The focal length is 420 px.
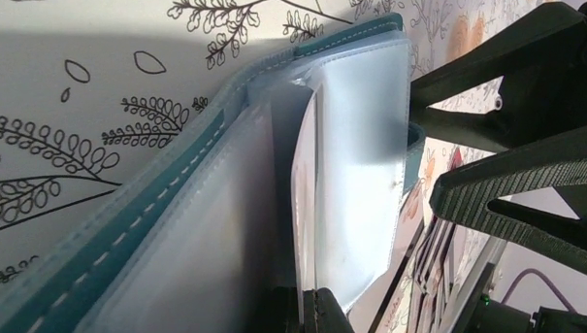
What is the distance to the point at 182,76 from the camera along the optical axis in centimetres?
8.0

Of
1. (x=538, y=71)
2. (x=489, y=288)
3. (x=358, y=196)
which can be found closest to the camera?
(x=358, y=196)

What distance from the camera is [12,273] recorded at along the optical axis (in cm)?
6.3

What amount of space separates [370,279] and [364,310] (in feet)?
0.162

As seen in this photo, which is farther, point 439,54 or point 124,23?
point 439,54

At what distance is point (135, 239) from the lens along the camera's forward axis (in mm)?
63

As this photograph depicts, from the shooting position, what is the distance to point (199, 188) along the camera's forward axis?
67mm

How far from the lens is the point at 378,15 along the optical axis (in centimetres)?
14.1

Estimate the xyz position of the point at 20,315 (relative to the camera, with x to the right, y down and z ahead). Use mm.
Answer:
(-36, 20, 55)

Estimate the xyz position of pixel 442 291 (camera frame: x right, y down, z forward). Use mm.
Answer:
(128, 107, 360)

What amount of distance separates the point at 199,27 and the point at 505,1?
0.961 feet

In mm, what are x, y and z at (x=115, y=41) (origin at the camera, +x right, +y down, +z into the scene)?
(-29, -20, 68)

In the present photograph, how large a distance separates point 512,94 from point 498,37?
29 mm

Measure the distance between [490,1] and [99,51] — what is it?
26.7 centimetres

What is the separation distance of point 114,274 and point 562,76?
176 mm

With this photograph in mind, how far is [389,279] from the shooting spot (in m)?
0.222

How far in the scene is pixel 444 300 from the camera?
1.261 ft

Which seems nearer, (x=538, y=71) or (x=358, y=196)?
(x=358, y=196)

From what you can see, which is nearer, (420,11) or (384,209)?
(384,209)

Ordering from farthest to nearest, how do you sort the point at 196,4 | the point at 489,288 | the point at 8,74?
the point at 489,288 → the point at 196,4 → the point at 8,74

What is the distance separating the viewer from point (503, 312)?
1.662 feet

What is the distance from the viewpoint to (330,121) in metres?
0.106
